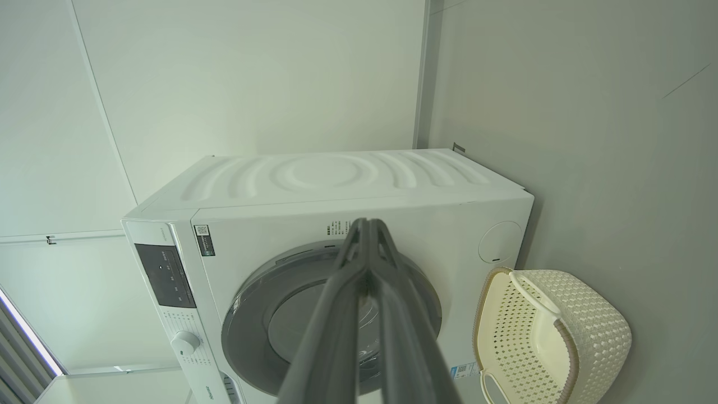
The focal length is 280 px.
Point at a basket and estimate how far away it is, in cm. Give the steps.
Position in the image: (559, 372)
Endpoints: (474, 335), (631, 335)
Apparent size = 631 - 474 = 157 px
Physical size ≈ 29.1 cm
Distance = focal length · physical size / apparent size = 280 · 29.1 / 157 = 51.9 cm
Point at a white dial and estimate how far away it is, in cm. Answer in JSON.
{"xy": [185, 341], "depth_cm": 55.9}
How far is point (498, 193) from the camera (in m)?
0.588
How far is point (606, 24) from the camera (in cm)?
42.0
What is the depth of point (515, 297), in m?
0.572
